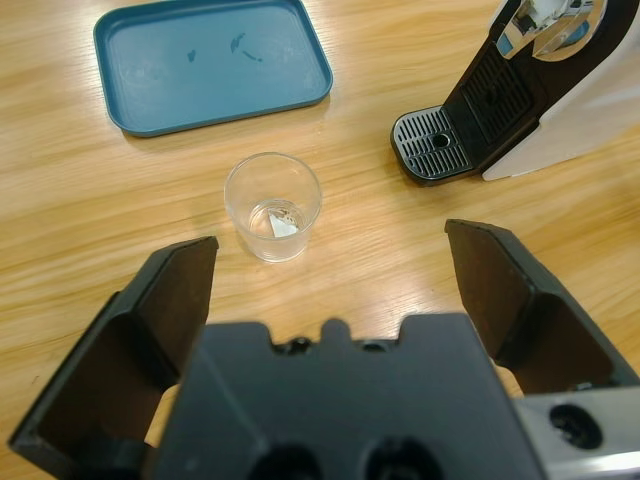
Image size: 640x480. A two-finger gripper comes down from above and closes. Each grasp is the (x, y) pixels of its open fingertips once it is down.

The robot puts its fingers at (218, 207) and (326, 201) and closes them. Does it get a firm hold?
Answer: Yes

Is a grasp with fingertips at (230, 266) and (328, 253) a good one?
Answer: No

